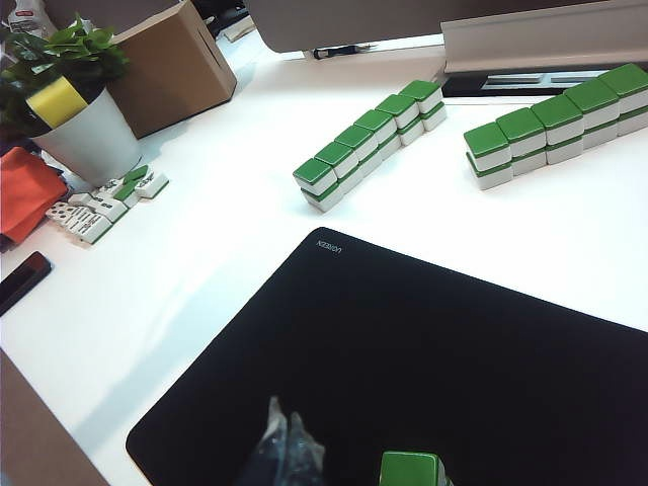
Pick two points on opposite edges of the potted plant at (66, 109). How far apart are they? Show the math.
Real size ≈ 22.8 cm
Edge pixels: (55, 33), (75, 172)
Size in pixels = √((75 - 55)² + (172 - 33)²) = 140 px
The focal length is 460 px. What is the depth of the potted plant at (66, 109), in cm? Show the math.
Depth = focal length · real size / size in pixels = 460 · 22.8 / 140 = 74.9 cm
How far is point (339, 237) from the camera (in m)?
0.494
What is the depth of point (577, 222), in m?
0.390
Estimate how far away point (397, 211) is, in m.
0.493
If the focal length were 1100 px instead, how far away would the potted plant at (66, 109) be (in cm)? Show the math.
Depth = focal length · real size / size in pixels = 1100 · 22.8 / 140 = 179.1 cm
